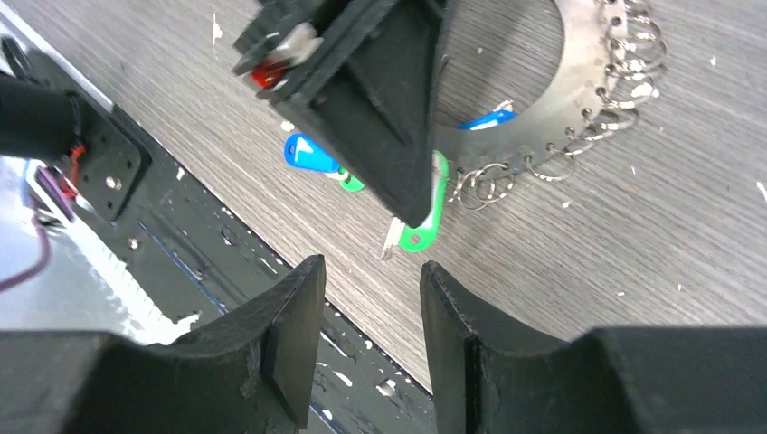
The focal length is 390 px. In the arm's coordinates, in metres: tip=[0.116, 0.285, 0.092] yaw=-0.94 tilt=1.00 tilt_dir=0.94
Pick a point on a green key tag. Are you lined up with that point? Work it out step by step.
Green key tag: at (419, 237)
Spot straight below the gripper: (432, 260)
Error right in the picture ≈ 0.007 m (as if seen from straight overhead; perspective puts the point's pixel left of the landing spot)
Error up in the picture ≈ 0.012 m
Picture right, in the arm's axes = (cos(yaw), sin(yaw)) = (cos(-0.94), sin(-0.94)) = (0.590, -0.808)
Picture up, in the arm's axes = (-sin(yaw), cos(yaw)) = (0.808, 0.590)
Move = error right · picture right + error up · picture up = 0.007 · (0.590, -0.808) + 0.012 · (0.808, 0.590) = (0.014, 0.001) m
Target = tip + move = (0.116, 0.285) + (0.014, 0.001) = (0.130, 0.286) m
Distance to move = √(0.014² + 0.001²) = 0.014 m
Lined up (within 0.02 m)? 0.014 < 0.02, so yes
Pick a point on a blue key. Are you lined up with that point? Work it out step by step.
Blue key: at (307, 157)
Spot straight below the gripper: (432, 260)
Error right in the picture ≈ -0.077 m
Error up in the picture ≈ 0.064 m
Picture right, in the arm's axes = (cos(yaw), sin(yaw)) = (cos(-0.94), sin(-0.94)) = (0.590, -0.808)
Picture up, in the arm's axes = (-sin(yaw), cos(yaw)) = (0.808, 0.590)
Move = error right · picture right + error up · picture up = -0.077 · (0.590, -0.808) + 0.064 · (0.808, 0.590) = (0.006, 0.100) m
Target = tip + move = (0.116, 0.285) + (0.006, 0.100) = (0.122, 0.385) m
Distance to move = √(0.006² + 0.100²) = 0.100 m
Lined up (within 0.02 m)? 0.100 ≥ 0.02, so no
